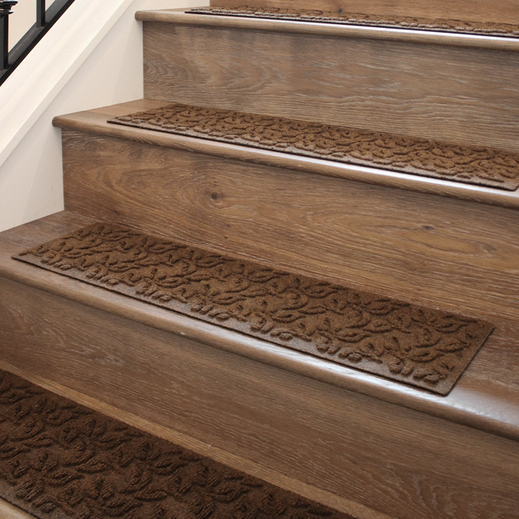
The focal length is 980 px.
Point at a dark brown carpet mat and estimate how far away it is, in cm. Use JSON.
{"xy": [271, 303], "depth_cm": 144.8}
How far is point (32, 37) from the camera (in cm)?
170.9
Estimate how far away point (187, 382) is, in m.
1.445
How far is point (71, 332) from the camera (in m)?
1.550
